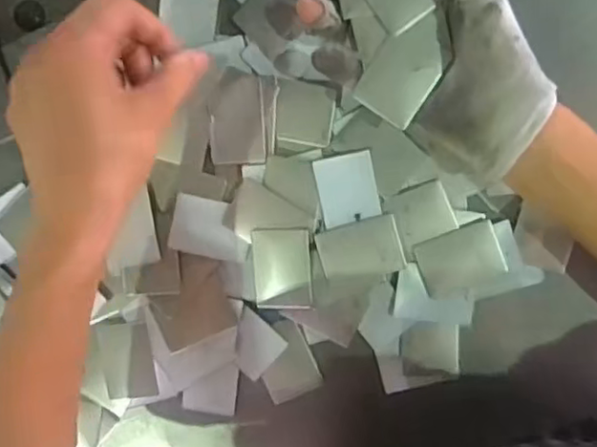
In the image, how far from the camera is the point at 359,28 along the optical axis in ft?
1.105

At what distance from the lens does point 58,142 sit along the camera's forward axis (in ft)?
0.938

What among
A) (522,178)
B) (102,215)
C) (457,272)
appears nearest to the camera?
(102,215)

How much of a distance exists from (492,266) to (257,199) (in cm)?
14.5

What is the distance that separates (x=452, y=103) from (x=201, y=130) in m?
0.152

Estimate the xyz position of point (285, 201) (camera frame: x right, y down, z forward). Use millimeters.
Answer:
(-7, -13, 380)

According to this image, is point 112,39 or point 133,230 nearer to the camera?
point 112,39

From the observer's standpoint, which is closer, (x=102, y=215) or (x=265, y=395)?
(x=102, y=215)

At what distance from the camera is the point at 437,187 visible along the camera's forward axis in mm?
367

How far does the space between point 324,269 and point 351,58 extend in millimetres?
123

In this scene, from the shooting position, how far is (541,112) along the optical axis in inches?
11.63

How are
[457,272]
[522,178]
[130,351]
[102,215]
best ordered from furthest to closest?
[130,351] > [457,272] > [522,178] > [102,215]

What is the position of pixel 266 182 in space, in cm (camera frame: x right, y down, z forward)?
(-1.8, -2.4, 38.3)

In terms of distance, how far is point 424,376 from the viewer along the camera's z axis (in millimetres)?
385

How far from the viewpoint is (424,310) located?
37.7 centimetres

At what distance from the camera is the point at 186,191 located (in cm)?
39.4

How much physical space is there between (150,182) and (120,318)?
0.287 feet

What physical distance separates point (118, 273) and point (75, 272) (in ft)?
0.419

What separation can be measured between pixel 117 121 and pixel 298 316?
165mm

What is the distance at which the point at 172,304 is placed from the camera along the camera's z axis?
1.312 feet

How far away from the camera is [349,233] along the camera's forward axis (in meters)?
0.375

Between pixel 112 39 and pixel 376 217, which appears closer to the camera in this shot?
pixel 112 39

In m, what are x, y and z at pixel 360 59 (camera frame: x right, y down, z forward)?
(0.034, -0.087, 0.340)
